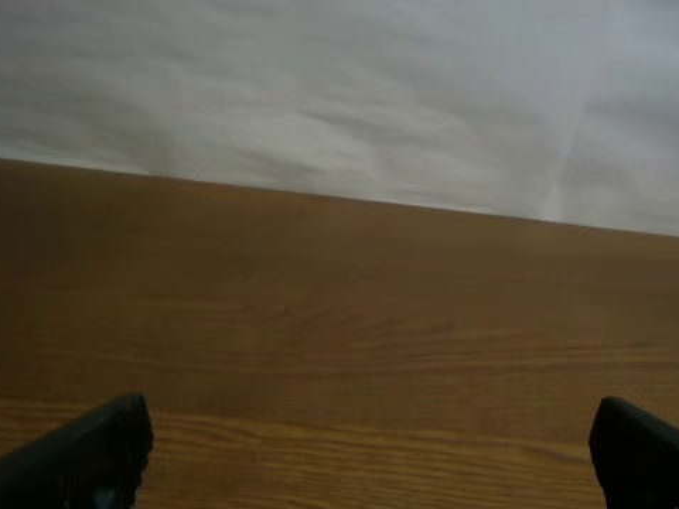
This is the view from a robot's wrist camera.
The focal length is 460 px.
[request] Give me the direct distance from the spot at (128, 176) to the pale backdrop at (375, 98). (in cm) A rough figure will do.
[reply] 36 cm.
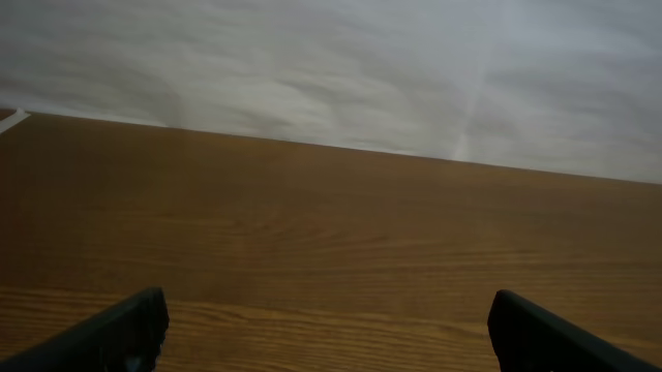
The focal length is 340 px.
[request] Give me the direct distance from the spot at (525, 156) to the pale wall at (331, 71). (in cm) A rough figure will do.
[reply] 42 cm.
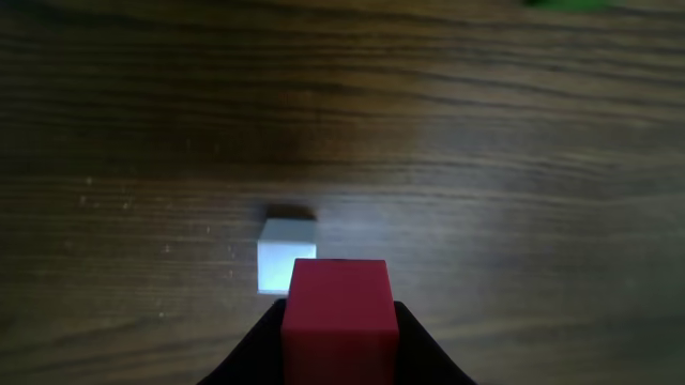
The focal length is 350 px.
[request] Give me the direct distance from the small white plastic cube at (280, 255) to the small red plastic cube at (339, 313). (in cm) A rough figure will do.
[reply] 7 cm.
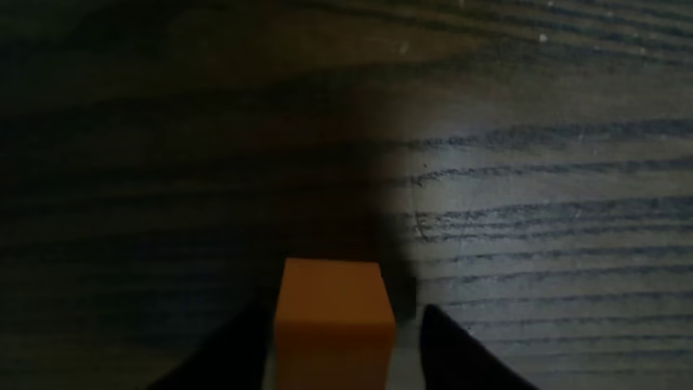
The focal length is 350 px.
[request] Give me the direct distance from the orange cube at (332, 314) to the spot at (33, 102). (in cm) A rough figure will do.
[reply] 8 cm.
